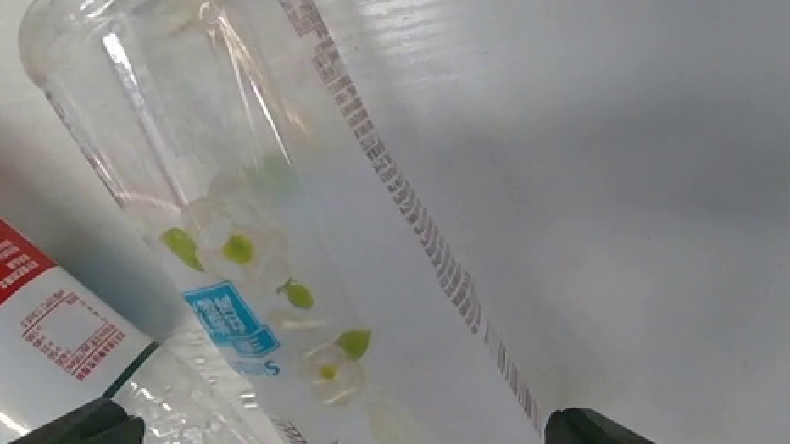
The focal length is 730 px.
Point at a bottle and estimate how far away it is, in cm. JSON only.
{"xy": [183, 63], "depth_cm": 14.6}
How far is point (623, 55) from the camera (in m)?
0.186
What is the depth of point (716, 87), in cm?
18.5
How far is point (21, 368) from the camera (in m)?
0.186
